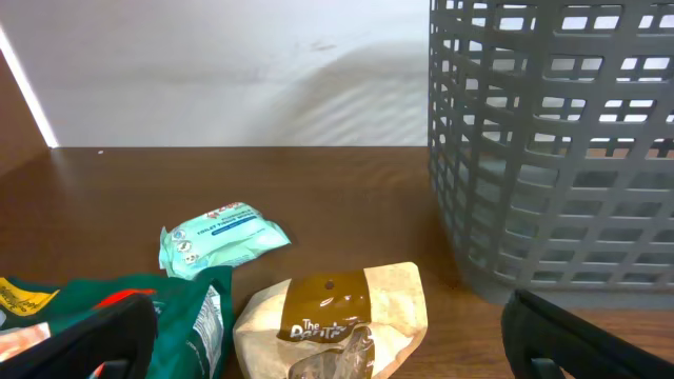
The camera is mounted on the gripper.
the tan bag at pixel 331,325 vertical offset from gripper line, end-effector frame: 4.8 in down
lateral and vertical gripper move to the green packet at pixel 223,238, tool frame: 4.5 in left, 4.8 in down
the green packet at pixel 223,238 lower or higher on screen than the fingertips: higher
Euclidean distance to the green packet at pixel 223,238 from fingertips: 10.8 in
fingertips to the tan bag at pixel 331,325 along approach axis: 4.2 in
